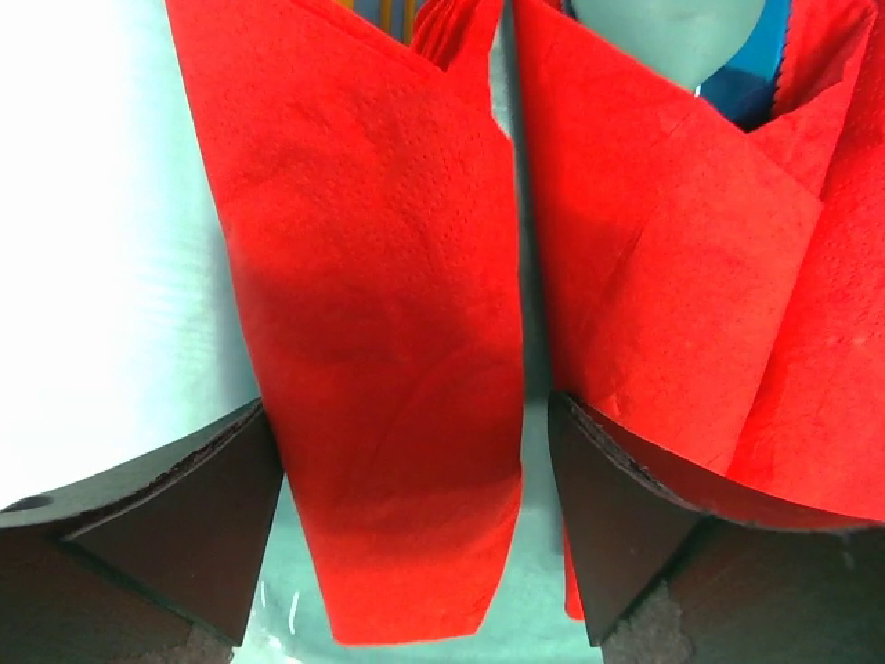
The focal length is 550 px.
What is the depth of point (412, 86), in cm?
9.7
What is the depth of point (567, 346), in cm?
13.5
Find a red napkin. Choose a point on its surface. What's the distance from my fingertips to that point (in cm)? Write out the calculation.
Where the fingertips would meet: pixel (421, 400), depth ≈ 14.9 cm
Red napkin: pixel (361, 172), depth ≈ 10.1 cm
Ahead = object depth − fingertip depth = 10.1 − 14.9 = -4.8 cm
Right of the fingertips ≈ -1.0 cm
Down from the fingertips ≈ -4.8 cm
Total distance = √(ahead² + right² + down²) = √((-4.8)² + (-1.0)² + (-4.8)²) = 6.9 cm
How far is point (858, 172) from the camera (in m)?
0.120
